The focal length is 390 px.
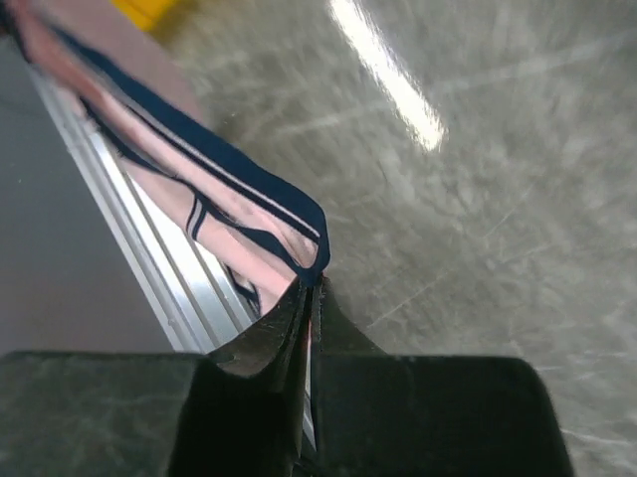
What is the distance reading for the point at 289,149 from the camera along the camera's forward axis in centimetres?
35.4

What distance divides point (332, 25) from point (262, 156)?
0.13 meters

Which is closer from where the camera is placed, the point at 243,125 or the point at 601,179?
the point at 601,179

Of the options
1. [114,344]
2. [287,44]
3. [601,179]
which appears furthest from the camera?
[114,344]

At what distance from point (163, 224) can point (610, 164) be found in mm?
390

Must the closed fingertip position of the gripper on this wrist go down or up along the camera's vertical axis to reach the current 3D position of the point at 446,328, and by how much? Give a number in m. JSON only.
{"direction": "down", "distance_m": 0.057}

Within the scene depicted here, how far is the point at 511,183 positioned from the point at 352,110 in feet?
0.47

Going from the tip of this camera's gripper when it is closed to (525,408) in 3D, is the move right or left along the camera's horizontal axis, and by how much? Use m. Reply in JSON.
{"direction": "right", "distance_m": 0.021}

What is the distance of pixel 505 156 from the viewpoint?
1.009ft

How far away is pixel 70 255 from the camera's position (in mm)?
416

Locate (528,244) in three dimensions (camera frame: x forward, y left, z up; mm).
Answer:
(303, -158, -7)

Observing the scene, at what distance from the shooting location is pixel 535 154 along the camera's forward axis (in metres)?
0.30

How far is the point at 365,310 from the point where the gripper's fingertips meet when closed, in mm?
197

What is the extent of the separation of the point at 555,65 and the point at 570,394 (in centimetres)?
25.3

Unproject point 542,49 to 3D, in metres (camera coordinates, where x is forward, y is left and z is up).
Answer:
(0.300, -0.168, 0.145)

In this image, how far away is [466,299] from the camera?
0.32m

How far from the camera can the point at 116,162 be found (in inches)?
15.88

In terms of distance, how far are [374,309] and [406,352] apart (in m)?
0.04

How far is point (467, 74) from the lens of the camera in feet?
1.03

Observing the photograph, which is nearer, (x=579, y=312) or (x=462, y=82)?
(x=579, y=312)

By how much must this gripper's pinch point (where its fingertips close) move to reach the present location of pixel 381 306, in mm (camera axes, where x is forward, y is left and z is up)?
(184, -53, -41)

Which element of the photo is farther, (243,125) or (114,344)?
(114,344)

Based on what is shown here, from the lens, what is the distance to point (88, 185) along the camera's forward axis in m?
0.41

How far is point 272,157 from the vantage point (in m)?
0.36

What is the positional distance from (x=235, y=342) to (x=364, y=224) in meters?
0.26

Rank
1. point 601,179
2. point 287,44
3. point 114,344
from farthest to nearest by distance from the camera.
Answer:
1. point 114,344
2. point 287,44
3. point 601,179

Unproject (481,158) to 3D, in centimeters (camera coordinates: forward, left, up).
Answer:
(31.2, -12.4, 6.2)
